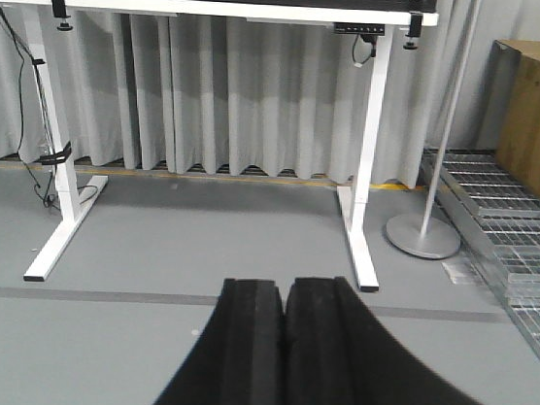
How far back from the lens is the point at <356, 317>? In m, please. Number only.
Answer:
0.103
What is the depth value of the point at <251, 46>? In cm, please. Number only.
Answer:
192.7
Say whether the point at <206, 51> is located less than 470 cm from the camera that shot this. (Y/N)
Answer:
Y
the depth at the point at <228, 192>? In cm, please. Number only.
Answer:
209.3
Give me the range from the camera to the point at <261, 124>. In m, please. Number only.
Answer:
2.097
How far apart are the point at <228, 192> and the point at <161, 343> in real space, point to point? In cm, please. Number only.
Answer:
87.6
